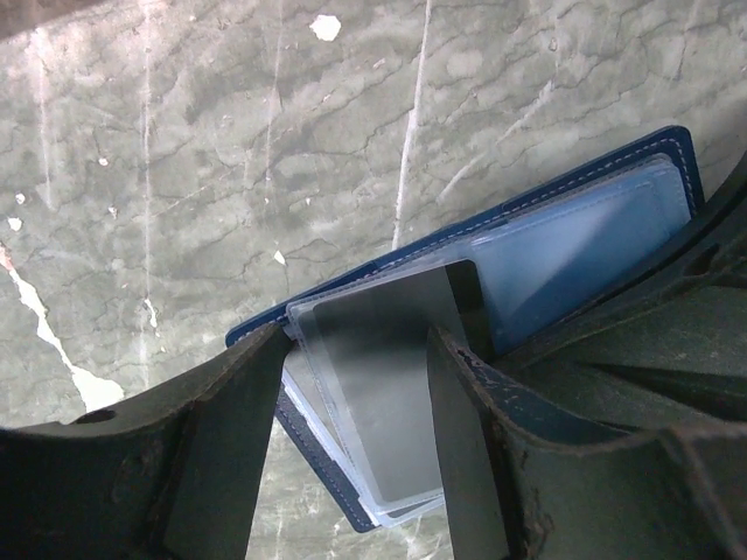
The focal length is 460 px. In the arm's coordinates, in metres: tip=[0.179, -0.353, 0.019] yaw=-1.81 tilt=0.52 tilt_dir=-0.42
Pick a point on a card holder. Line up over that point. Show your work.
Card holder: at (665, 151)
Where the gripper would land: (375, 335)
Error right in the image ≈ 0.089 m
Error up in the image ≈ 0.059 m
Image right, in the arm's axes = (cos(yaw), sin(yaw)) = (cos(-1.81), sin(-1.81)) = (-0.237, -0.972)
Image up, in the arm's axes = (-sin(yaw), cos(yaw)) = (0.972, -0.237)
Move = error right × image right + error up × image up = 0.089 × (-0.237, -0.972) + 0.059 × (0.972, -0.237) = (0.036, -0.100) m
Target = tip + move = (0.179, -0.353) + (0.036, -0.100) = (0.215, -0.453) m
Distance to move = √(0.036² + (-0.100)²) = 0.106 m
Lined up already (within 0.02 m)? 0.106 ≥ 0.02, so no
